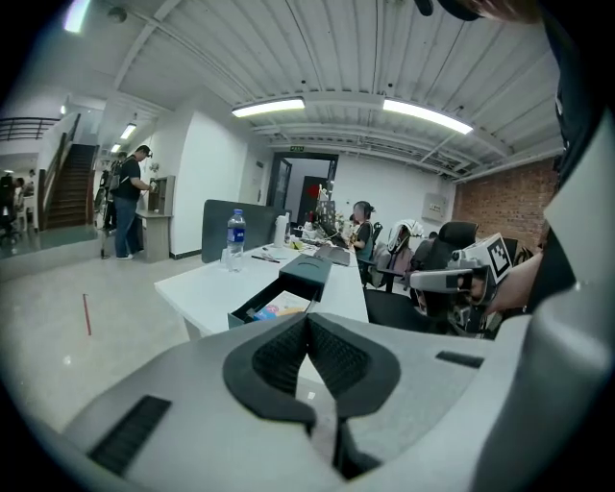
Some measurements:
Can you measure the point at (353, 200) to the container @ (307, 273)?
Roughly 3.64 metres in a straight line.
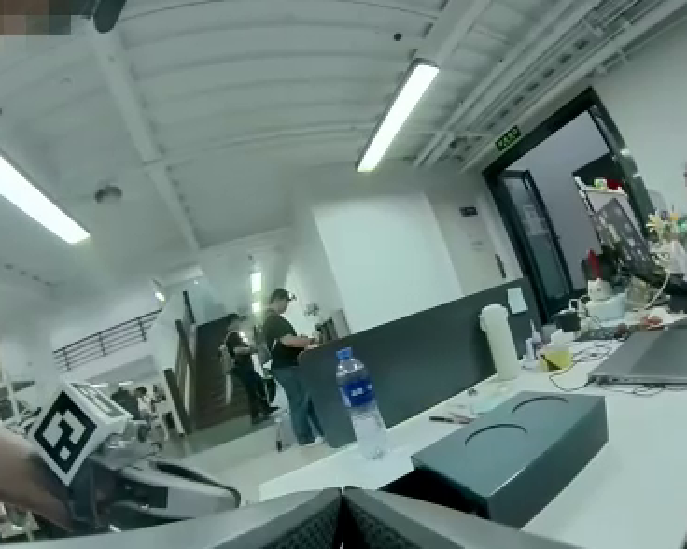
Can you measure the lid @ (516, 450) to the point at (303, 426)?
Roughly 2.99 metres in a straight line.
